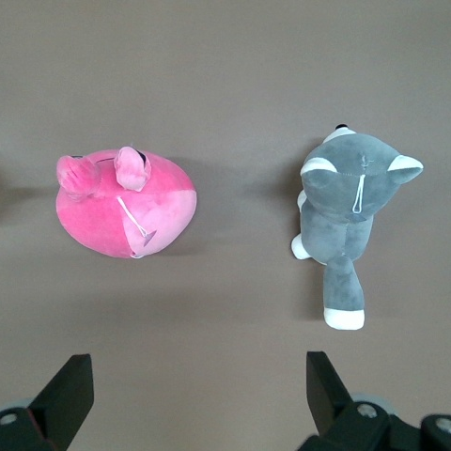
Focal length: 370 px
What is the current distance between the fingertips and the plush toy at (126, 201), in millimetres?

294 millimetres

